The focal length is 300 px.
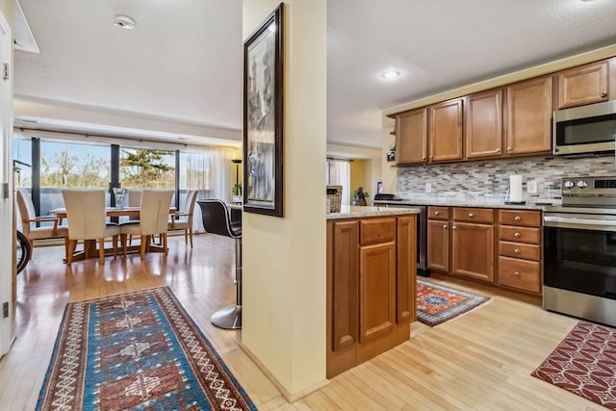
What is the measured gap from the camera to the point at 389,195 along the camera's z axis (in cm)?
405

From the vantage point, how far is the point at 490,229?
2.88 metres

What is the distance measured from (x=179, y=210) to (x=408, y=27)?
20.7 ft

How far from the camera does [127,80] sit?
345 cm

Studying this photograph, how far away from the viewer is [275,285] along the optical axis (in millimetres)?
1522

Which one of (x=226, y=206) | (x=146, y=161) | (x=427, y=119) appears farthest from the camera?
(x=146, y=161)

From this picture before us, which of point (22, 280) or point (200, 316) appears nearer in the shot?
point (200, 316)

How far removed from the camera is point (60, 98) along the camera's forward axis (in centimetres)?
416

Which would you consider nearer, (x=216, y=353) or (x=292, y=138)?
(x=292, y=138)

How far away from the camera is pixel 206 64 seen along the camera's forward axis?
3.06m

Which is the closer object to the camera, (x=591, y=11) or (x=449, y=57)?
(x=591, y=11)

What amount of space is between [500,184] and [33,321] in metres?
4.42

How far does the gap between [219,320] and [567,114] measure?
11.0ft

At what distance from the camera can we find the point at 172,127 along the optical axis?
5.47m

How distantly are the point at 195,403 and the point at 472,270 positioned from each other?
2.72m

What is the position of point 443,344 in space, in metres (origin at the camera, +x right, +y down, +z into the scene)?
(0.88, 0.90, 1.95)

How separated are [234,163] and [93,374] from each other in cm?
601

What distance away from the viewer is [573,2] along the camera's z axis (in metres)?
2.00

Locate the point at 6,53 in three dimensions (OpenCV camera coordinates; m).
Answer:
(-1.79, -0.90, 1.79)

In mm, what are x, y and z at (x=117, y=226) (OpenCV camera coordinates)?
(-2734, 305, 4336)

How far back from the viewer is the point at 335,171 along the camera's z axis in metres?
9.45

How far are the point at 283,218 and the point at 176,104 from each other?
3777mm

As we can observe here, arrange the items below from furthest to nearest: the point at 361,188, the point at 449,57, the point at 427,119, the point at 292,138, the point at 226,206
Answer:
the point at 361,188 → the point at 427,119 → the point at 449,57 → the point at 226,206 → the point at 292,138
